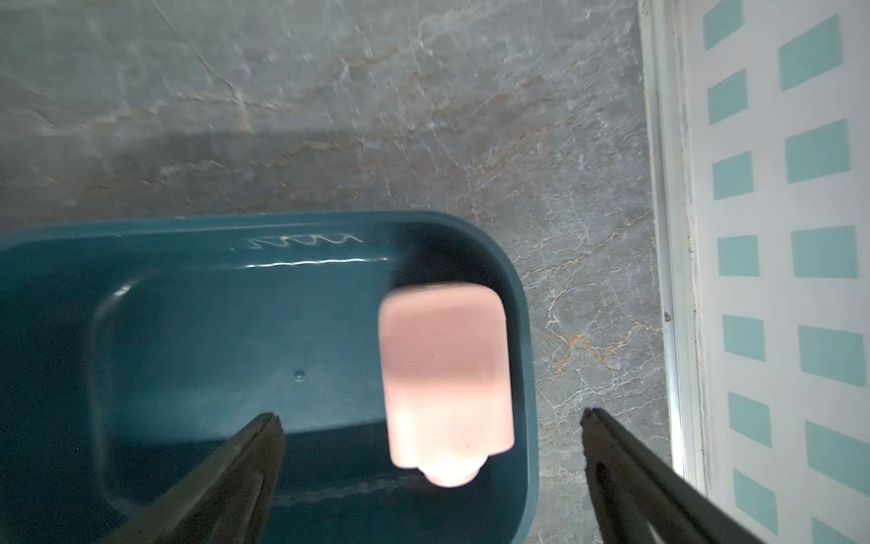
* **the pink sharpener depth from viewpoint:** 12.2 cm
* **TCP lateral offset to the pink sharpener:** Right: 0.6 cm
